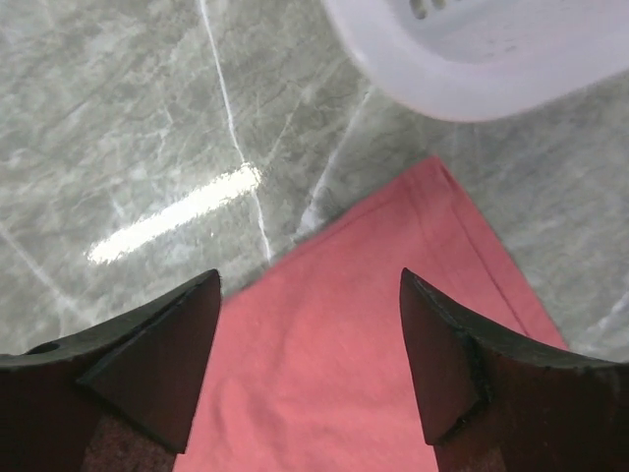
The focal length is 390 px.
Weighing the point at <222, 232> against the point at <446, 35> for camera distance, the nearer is the point at <446, 35>.
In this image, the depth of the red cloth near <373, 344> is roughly 22.6cm.
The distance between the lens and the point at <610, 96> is 19.2cm.
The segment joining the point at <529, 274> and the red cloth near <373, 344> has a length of 9.6cm.
